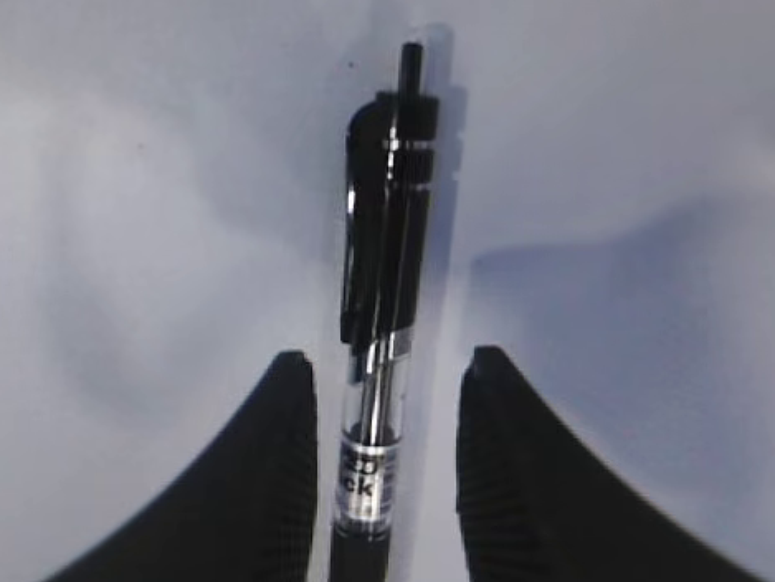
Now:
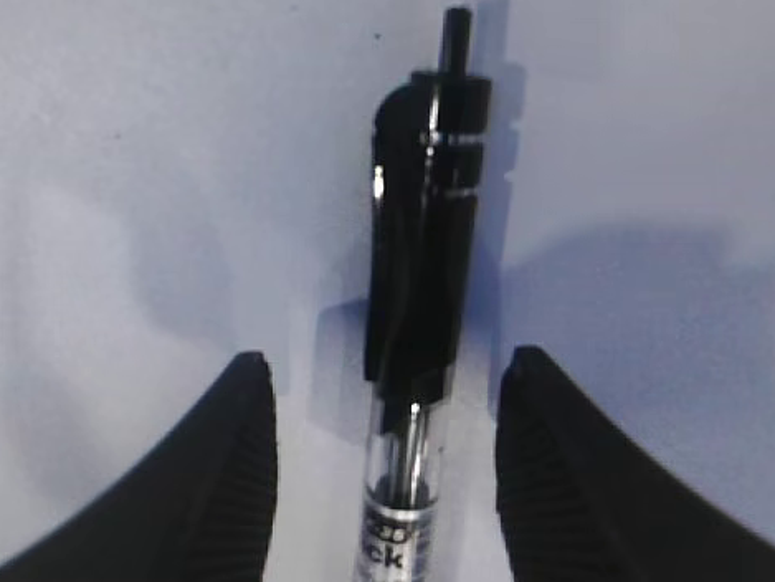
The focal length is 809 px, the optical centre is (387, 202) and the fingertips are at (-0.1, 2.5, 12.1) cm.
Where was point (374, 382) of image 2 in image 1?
[349, 343]
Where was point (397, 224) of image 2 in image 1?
[366, 211]
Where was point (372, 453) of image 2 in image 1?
[347, 400]
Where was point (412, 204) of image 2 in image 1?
[378, 195]
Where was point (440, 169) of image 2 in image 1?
[399, 168]
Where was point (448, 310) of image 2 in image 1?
[407, 281]
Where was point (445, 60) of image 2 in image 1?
[402, 83]
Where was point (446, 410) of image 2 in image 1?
[407, 364]
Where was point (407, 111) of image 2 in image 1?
[373, 123]
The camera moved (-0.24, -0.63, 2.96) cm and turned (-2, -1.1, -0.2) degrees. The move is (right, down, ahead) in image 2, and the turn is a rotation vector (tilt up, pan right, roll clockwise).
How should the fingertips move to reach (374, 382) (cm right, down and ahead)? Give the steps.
Match in image 1: (349, 343)
Lens distortion: small
Corrected for the turn = (349, 343) rotated by (2, 1.1, 0.2) degrees = (364, 314)
Parallax in y = 314 - 382 = -68 px
Pixels from centre = 314 - 202 = 112 px
Depth = (focal length · move down - pixels from centre · move ahead) / parallax = (809 · (-0.63) - 112 · 2.96) / (-68) = (-509.67 - 331.52) / (-68) = -841.19 / (-68) = 12.4 cm
Right of the camera = (x - centre x) · depth / focal length = (374 - 387) · 12.4 / 809 = -0.2 cm
Down from the camera = (y - centre y) · depth / focal length = (382 - 202) · 12.4 / 809 = 2.8 cm
From the fingertips = (right, down, depth) - fingertips = (-0.2, 2.8, 12.4) - (-0.1, 2.5, 12.1) = (-0.1, 0.3, 0.3) cm
Between the fingers? yes
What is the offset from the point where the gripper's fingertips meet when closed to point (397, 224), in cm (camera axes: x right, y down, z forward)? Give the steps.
Match in image 1: (366, 211)
Lens distortion: small
Corrected for the turn = (366, 211) rotated by (2, 1.1, 0.2) degrees = (382, 183)
Parallax in y = 183 - 224 = -41 px
Pixels from centre = 183 - 202 = -19 px
Depth = (focal length · move down - pixels from centre · move ahead) / parallax = (809 · (-0.63) - (-19) · 2.96) / (-41) = (-509.67 - (-56.24)) / (-41) = -453.43 / (-41) = 11.1 cm
Right of the camera = (x - centre x) · depth / focal length = (397 - 387) · 11.1 / 809 = 0.1 cm
Down from the camera = (y - centre y) · depth / focal length = (224 - 202) · 11.1 / 809 = 0.3 cm
From the fingertips = (right, down, depth) - fingertips = (0.1, 0.3, 11.1) - (-0.1, 2.5, 12.1) = (0.2, -2.2, -1.0) cm
Between the fingers? no
